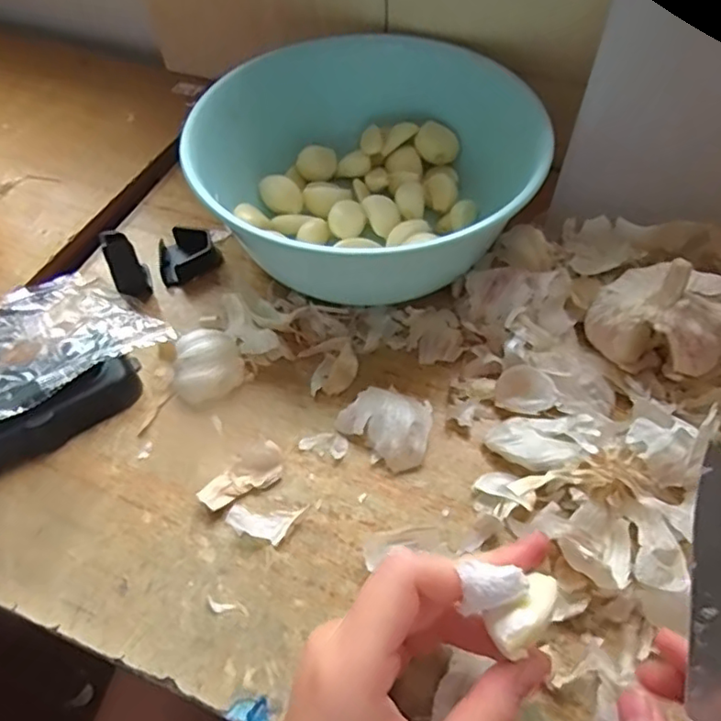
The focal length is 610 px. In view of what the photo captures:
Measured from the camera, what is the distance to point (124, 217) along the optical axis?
1.309ft

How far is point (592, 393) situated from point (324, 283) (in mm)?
151

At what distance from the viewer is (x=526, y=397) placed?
1.023 ft

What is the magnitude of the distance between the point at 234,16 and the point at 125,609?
372mm

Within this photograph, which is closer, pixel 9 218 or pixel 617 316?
pixel 617 316

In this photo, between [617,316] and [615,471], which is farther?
[617,316]

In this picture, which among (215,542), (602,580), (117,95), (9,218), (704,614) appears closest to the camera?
(704,614)

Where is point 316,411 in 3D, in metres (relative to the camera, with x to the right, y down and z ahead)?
(-0.024, 0.027, 0.325)

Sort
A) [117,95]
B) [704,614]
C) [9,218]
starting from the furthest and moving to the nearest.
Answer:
[117,95] → [9,218] → [704,614]

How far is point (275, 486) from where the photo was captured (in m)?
0.299

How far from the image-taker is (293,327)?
34.8 cm

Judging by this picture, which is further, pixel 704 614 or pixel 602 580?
pixel 602 580

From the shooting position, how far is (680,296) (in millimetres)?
286

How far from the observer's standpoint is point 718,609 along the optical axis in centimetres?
18.6

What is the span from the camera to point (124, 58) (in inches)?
18.47

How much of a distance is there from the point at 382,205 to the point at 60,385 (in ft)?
0.678

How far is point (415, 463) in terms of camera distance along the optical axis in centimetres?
30.0

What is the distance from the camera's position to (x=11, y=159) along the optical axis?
0.405 metres

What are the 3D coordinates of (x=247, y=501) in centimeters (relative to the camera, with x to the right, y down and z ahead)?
(-5.5, 6.8, 29.7)

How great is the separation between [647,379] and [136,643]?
274mm

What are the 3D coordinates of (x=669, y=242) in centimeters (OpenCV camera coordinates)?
(17.1, -6.5, 33.8)

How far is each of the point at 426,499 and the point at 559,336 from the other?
0.115 meters

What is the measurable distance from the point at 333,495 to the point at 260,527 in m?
0.038
